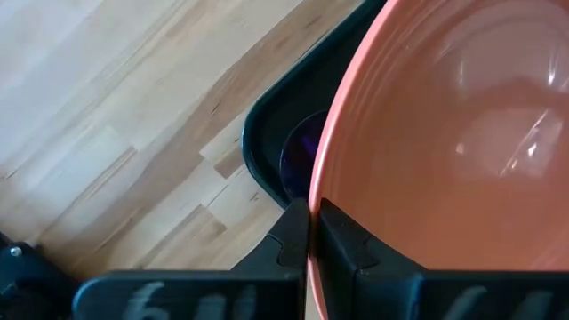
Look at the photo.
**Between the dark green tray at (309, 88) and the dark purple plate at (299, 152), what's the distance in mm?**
75

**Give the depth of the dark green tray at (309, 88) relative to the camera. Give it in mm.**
331

